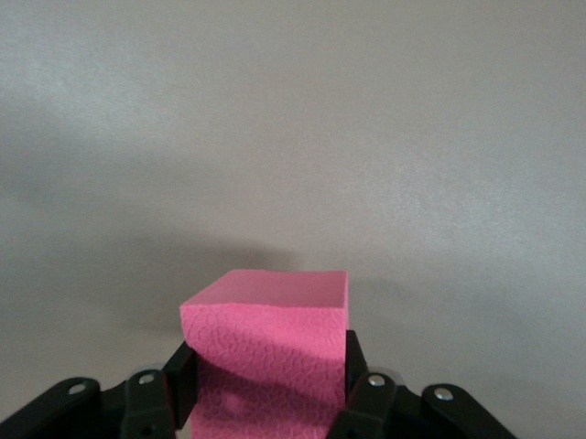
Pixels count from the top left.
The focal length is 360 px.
Q: distance between the spot at pixel (270, 132) and the pink block @ (272, 346) in mm?
Answer: About 145 millimetres
What's the depth of the pink block @ (272, 346) in this frame in mm?
Answer: About 123 millimetres
What's the distance to the spot at pixel (461, 425) from the camera position in mm?
Answer: About 92 millimetres
Find the depth of the spot at pixel (270, 132). Give it in mm.
Answer: About 226 millimetres
camera to the spot at pixel (108, 289) distance pls
Give it in mm.
Answer: About 231 millimetres
